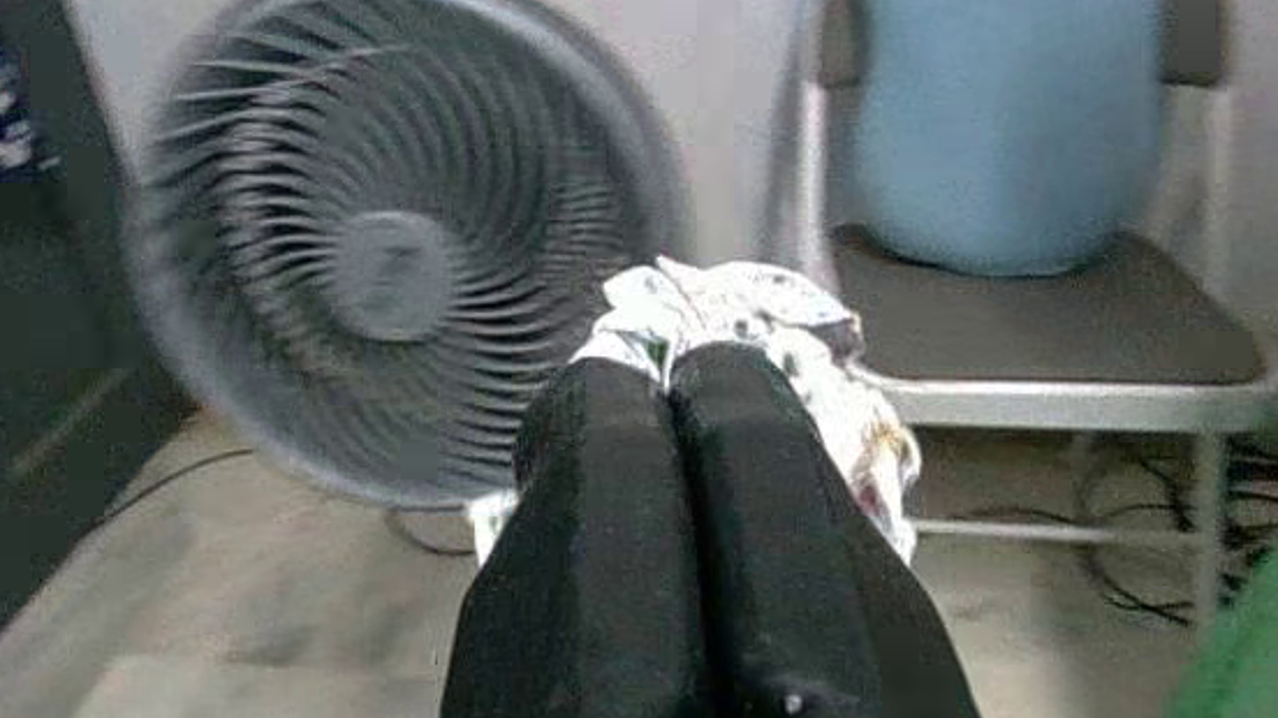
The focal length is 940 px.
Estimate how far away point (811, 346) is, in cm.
11.2
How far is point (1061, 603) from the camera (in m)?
1.01
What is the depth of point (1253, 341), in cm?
79.9
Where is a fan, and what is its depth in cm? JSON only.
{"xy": [397, 170], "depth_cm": 40.8}
